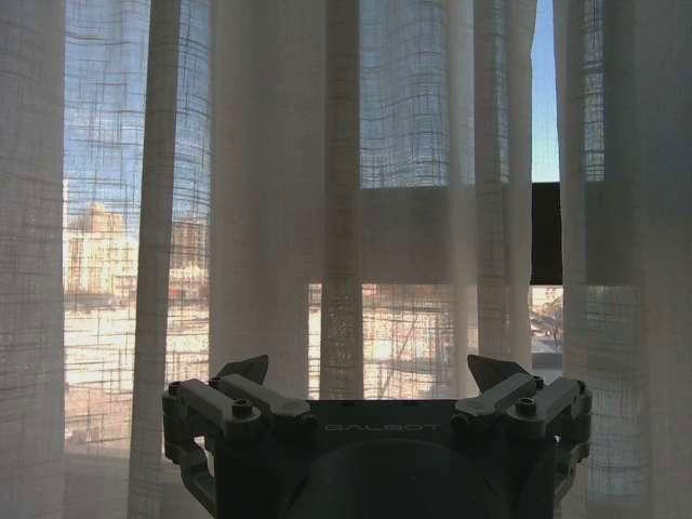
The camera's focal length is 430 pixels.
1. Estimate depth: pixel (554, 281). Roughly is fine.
Approximately 56 cm.
